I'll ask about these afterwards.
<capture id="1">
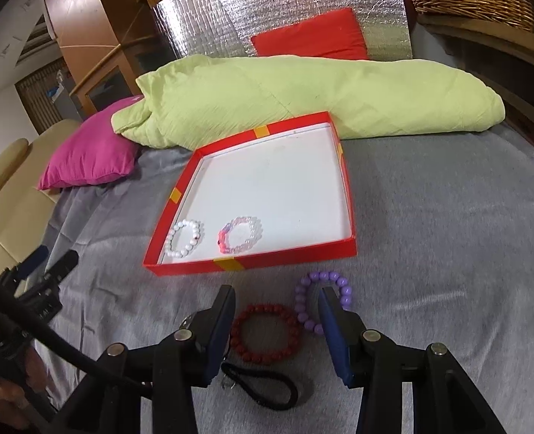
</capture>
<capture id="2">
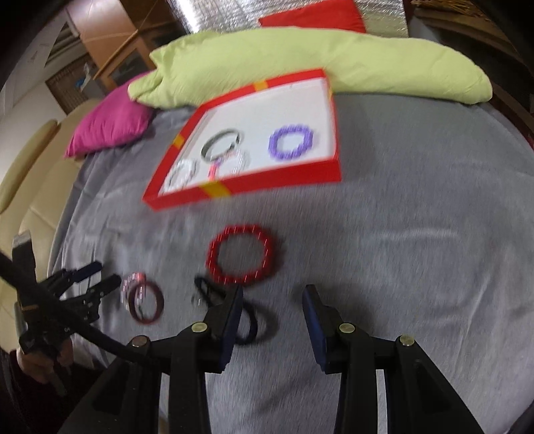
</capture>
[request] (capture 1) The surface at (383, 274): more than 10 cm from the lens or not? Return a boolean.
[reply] True
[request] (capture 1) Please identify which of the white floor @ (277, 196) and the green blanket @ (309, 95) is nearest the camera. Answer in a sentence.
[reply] Of the white floor @ (277, 196) and the green blanket @ (309, 95), the shallower in depth is the white floor.
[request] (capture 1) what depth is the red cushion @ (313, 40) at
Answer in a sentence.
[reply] From where the picture was taken, the red cushion @ (313, 40) is about 65.4 cm away.
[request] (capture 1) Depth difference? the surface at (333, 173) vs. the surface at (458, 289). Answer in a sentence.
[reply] The distance from the camera to the surface at (333, 173) exceeds that to the surface at (458, 289) by 14.2 cm.
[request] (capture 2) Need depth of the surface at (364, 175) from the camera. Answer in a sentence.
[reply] The distance from the camera to the surface at (364, 175) is 17.6 cm.
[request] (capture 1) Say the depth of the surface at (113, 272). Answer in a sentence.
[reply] The surface at (113, 272) lies at roughly 32.3 cm from the camera.
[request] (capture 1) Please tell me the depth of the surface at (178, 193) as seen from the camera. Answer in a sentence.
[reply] The estimated depth of the surface at (178, 193) from the camera is 37.8 cm.
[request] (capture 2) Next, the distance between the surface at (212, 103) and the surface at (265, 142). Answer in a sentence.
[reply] A string stretched from the surface at (212, 103) to the surface at (265, 142) would measure 23.6 cm.
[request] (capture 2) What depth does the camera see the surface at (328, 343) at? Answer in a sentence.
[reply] Seen from the camera, the surface at (328, 343) lies at a depth of 6.9 cm.
